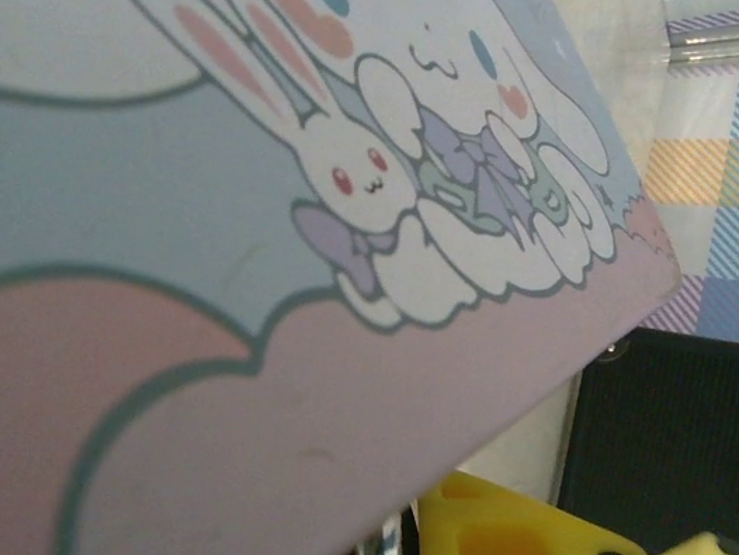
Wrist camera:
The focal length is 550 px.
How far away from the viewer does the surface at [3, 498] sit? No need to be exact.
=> 4 centimeters.
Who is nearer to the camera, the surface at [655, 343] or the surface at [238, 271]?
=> The surface at [238, 271].
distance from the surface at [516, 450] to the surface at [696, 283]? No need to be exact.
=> 39 centimeters.
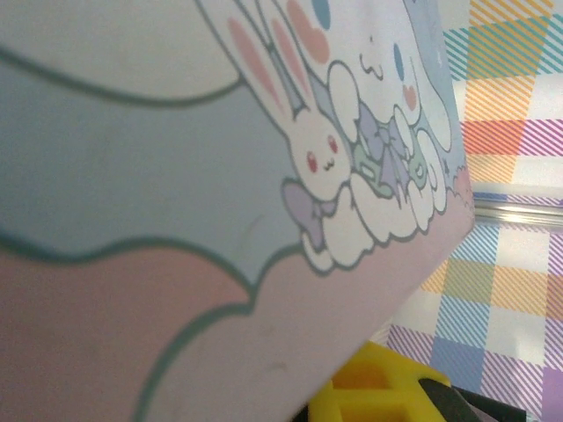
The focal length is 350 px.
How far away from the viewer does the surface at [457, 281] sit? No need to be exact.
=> 73 centimeters.
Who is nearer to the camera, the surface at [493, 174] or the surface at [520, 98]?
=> The surface at [520, 98].
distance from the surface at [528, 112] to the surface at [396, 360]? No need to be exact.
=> 62 centimeters.
